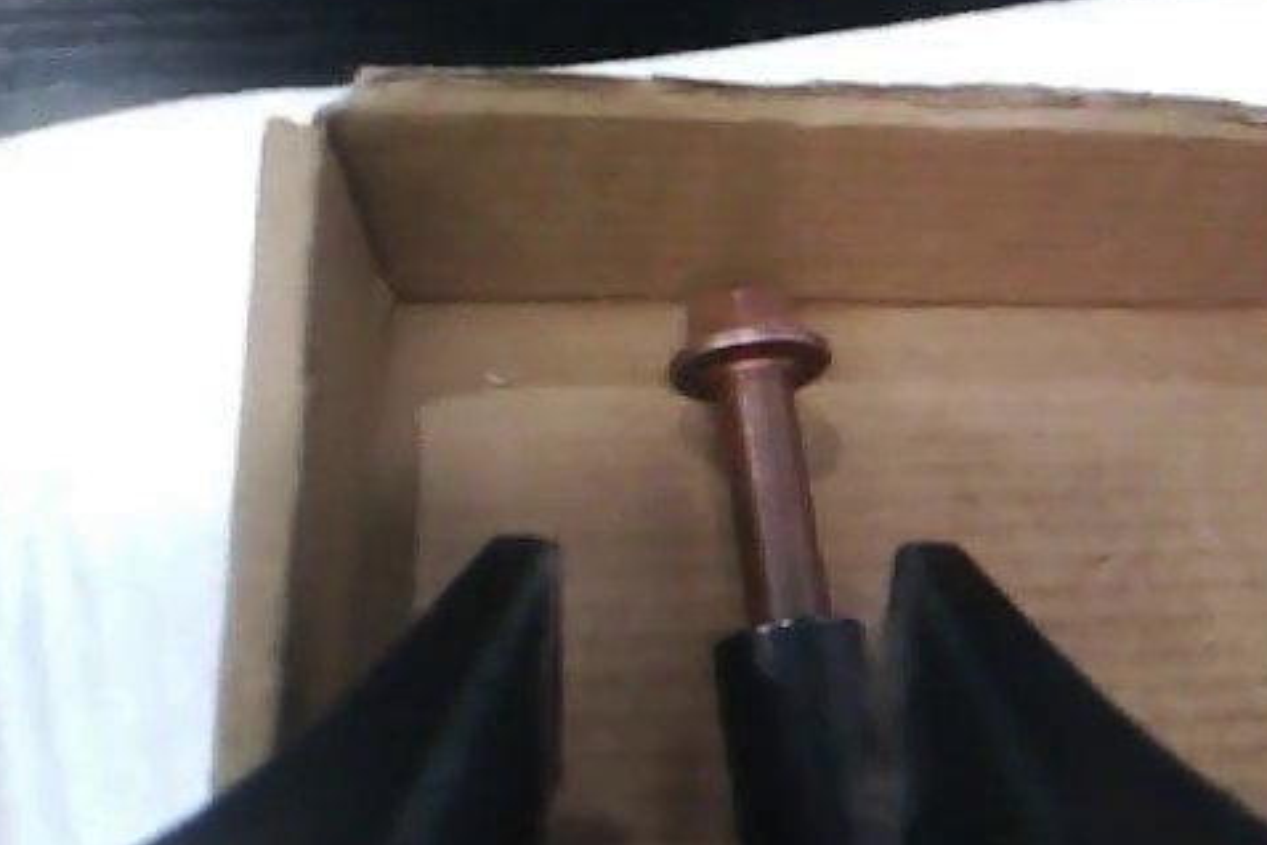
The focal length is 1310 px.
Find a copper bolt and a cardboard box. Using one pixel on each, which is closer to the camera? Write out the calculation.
Copper bolt: at (747, 354), depth ≈ 16.3 cm
Cardboard box: at (1207, 362), depth ≈ 18.9 cm
Comparison: 16.3 < 18.9
Closer to the camera: copper bolt
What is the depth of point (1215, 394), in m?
0.188
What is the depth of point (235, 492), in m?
0.117
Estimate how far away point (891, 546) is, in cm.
16.8
